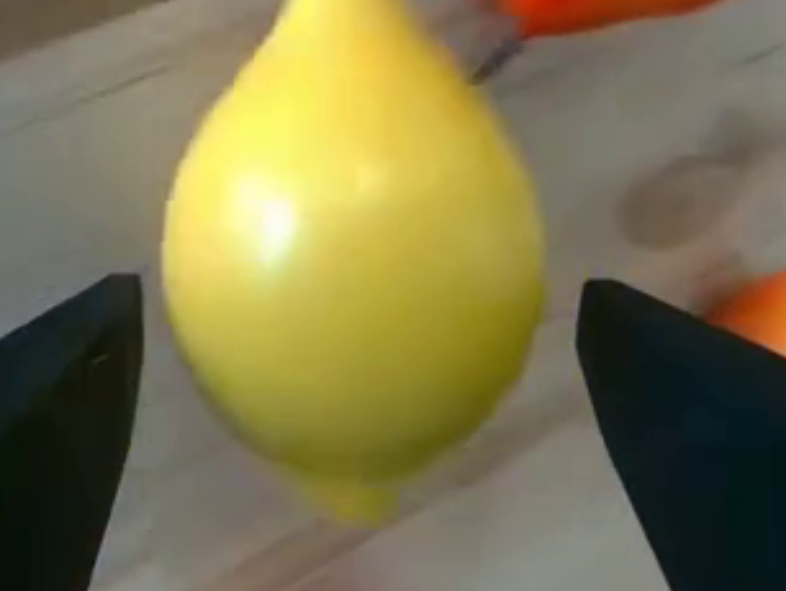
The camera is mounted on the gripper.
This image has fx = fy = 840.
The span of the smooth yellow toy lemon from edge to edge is 1.7 inches.
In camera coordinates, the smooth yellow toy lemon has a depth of 3.2 inches.
